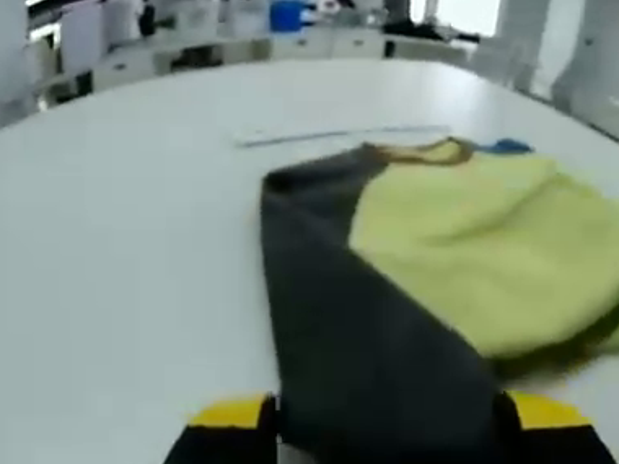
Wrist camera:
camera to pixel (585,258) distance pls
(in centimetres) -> 15.2
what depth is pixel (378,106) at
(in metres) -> 0.504
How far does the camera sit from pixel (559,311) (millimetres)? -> 132
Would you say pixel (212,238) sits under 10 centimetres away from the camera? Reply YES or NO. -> NO.
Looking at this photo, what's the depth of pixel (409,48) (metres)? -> 2.975
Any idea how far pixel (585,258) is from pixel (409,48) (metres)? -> 3.457
